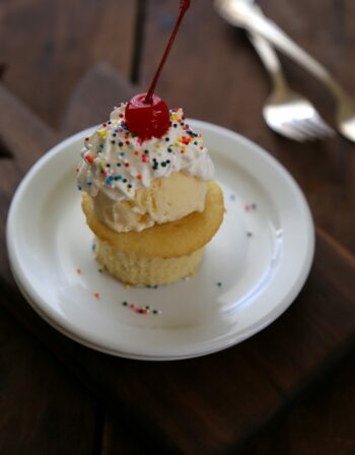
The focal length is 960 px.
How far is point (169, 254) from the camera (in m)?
0.473
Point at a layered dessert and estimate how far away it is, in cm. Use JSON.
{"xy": [149, 199], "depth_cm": 46.2}
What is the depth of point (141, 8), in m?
0.685
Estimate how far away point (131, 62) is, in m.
0.644
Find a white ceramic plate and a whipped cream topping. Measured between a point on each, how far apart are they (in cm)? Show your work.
White ceramic plate: pixel (184, 307), depth ≈ 48.6 cm
Whipped cream topping: pixel (139, 156), depth ≈ 45.4 cm
Offset in the image plane ≈ 7.7 cm
Depth offset = 48.6 − 45.4 = 3.2 cm
Total distance = √(offset in the image plane² + depth offset²) = √(7.7² + 3.2²) = 8.3 cm
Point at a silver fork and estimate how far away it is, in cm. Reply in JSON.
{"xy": [288, 103], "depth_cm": 61.3}
